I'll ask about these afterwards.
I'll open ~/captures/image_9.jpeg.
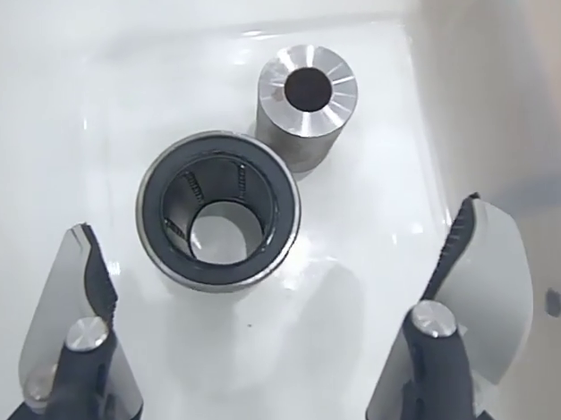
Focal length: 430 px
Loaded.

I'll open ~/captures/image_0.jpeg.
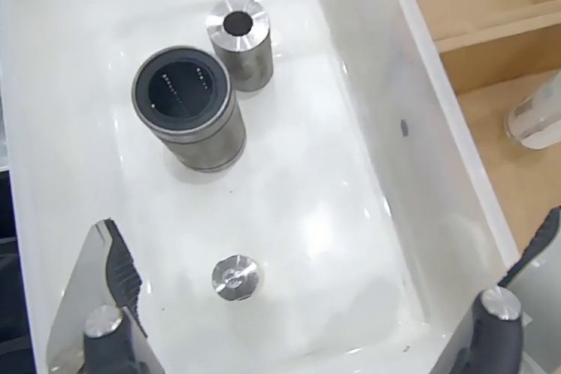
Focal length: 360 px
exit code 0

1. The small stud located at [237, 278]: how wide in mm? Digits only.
25
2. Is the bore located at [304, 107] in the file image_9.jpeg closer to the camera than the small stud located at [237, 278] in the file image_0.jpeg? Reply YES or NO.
YES
